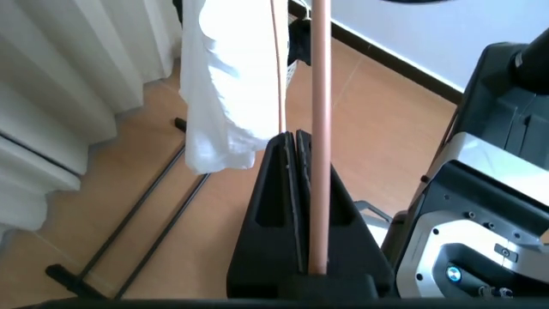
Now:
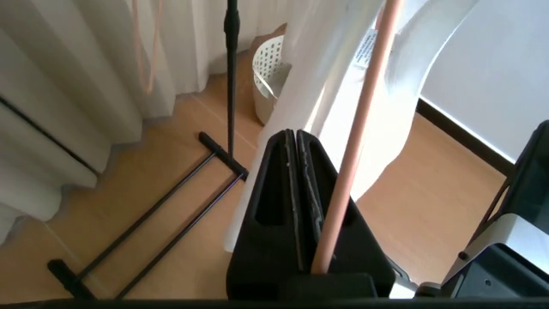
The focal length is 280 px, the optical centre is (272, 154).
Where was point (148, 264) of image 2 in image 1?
[146, 254]
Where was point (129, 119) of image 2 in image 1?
[99, 115]
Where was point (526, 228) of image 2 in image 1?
[474, 143]
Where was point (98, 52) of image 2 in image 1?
[50, 48]
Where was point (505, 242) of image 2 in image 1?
[457, 158]
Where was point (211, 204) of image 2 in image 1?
[198, 187]
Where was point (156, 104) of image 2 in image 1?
[125, 96]
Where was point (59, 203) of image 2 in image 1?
[46, 211]
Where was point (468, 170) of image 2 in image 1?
[441, 115]
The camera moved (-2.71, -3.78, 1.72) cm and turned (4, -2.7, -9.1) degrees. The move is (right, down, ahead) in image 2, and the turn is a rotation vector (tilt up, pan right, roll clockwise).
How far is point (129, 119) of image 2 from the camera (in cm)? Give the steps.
In image 1: (99, 115)
Lens distortion: small
With the camera's turn undone = (99, 115) rotated by (-4, 2.7, 9.1) degrees = (125, 111)
Parallax in y = 111 - 119 = -8 px, too small to triangulate
Depth by eye ~ 113.8 cm
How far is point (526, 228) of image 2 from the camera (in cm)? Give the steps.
In image 1: (474, 143)
Lens distortion: small
With the camera's turn undone = (474, 143) rotated by (-4, 2.7, 9.1) degrees = (493, 197)
Parallax in x = 493 - 526 = -33 px
Pixels from centre = 493 - 272 = 221 px
Depth = (focal length * move right - pixels from centre * move ahead) / parallax = (280 * (-2.71) - 221 * 1.72) / (-33) = (-758.8 - 380.12) / (-33) = -1138.92 / (-33) = 34.5 cm
